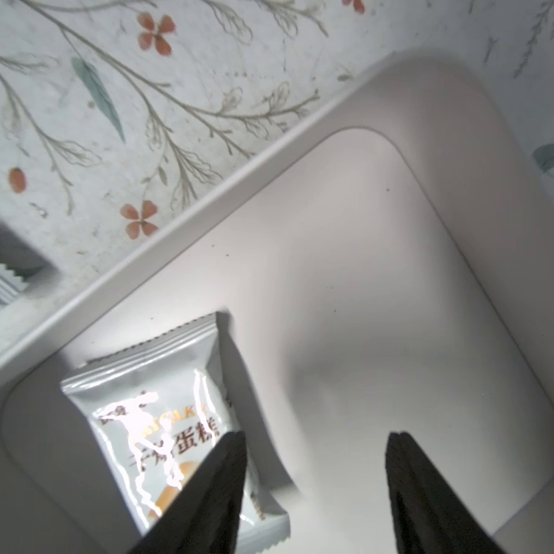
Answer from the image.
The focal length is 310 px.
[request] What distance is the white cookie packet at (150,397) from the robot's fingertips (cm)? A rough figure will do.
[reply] Estimated at 6 cm.
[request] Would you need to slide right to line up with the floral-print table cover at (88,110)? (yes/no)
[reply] No.
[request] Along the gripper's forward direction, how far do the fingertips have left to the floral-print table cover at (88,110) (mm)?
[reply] I'd say 61 mm.
